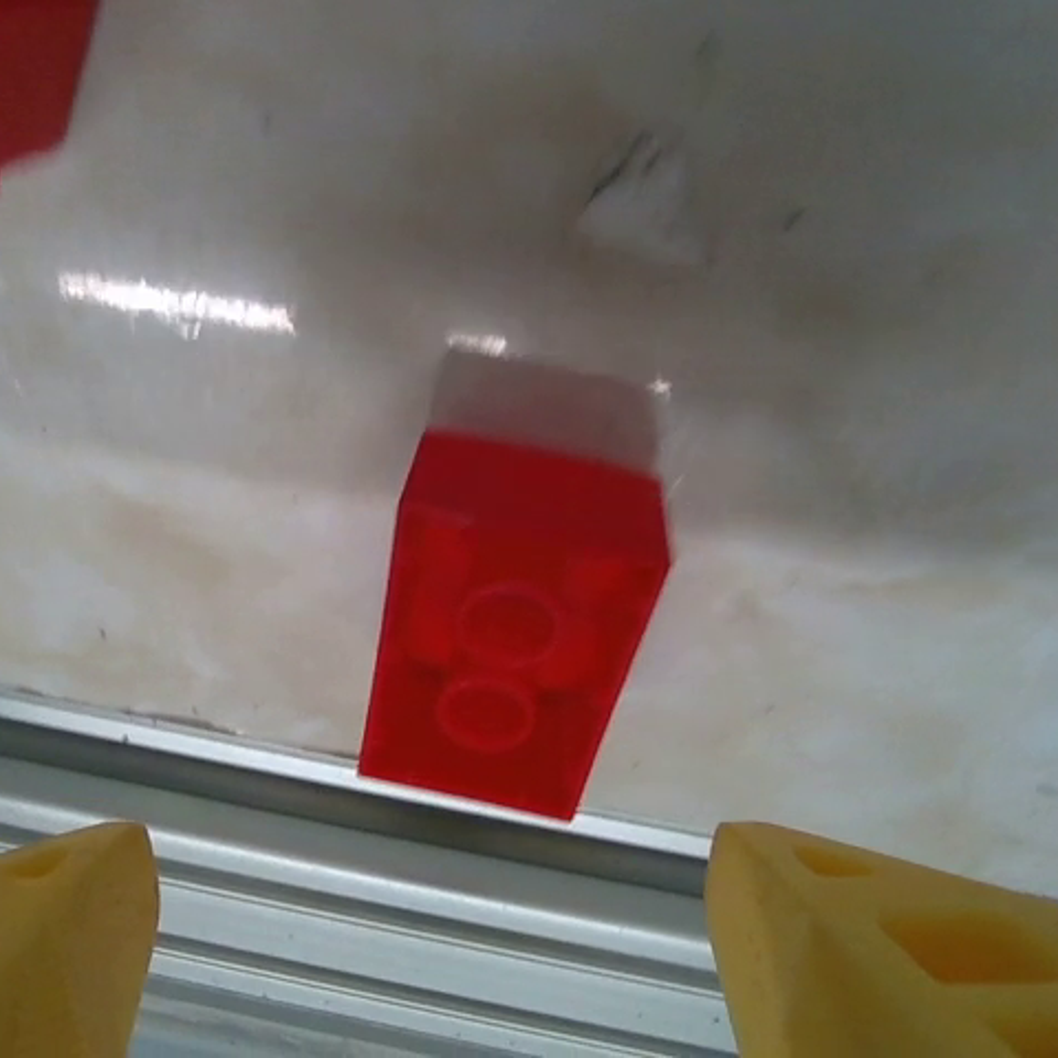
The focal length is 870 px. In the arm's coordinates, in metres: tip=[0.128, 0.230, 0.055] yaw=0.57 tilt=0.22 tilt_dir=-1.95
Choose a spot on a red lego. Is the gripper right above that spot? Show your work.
Red lego: pixel (519, 618)
Spot straight below the gripper: (464, 704)
Offset right in the picture ~ 0.006 m
Offset up in the picture ~ 0.015 m
Picture right, in the arm's axes = (cos(yaw), sin(yaw)) = (cos(0.57), sin(0.57)) = (0.842, 0.540)
Picture up, in the arm's axes = (-sin(yaw), cos(yaw)) = (-0.540, 0.842)
Move = offset right * picture right + offset up * picture up = 0.006 * (0.842, 0.540) + 0.015 * (-0.540, 0.842) = (-0.003, 0.016) m
New position = tip + move = (0.128, 0.230) + (-0.003, 0.016) = (0.125, 0.246) m
Distance to move = sqrt((-0.003)**2 + 0.016**2) = 0.016 m
Lined up (within 0.02 m)? 0.016 < 0.02, so yes
